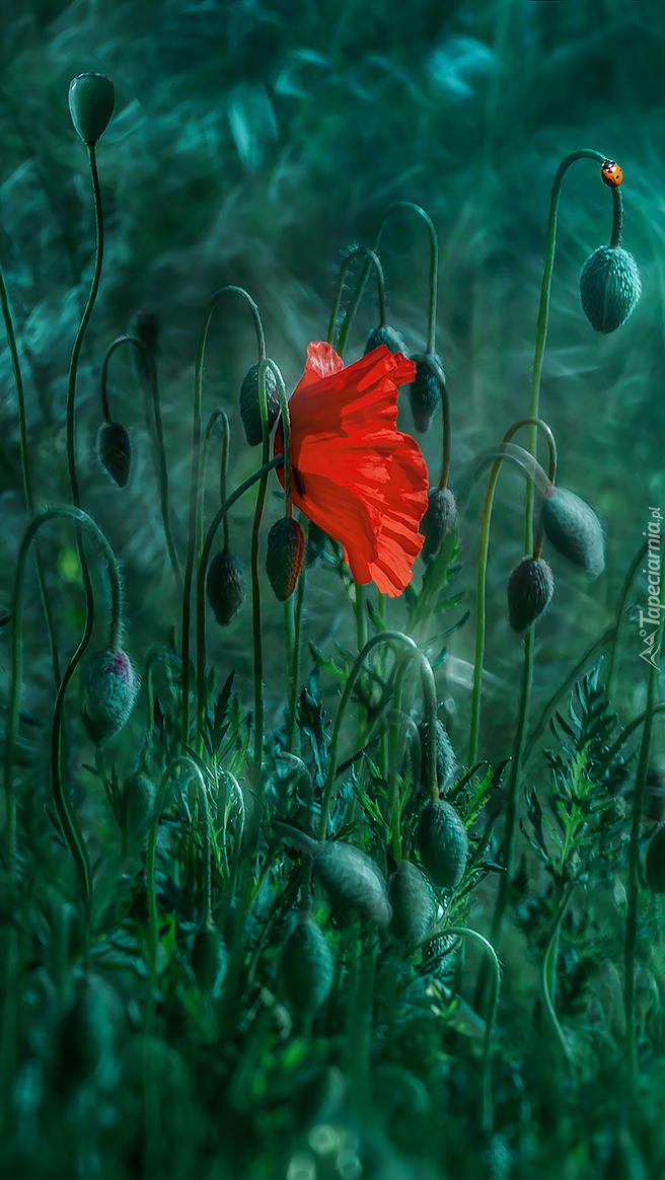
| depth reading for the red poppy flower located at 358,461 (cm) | 42.8 |
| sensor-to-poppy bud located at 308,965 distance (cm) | 37.1 |
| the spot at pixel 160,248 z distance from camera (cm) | 44.8 |
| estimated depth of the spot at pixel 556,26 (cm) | 46.2 |
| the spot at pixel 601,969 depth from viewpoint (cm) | 43.9 |
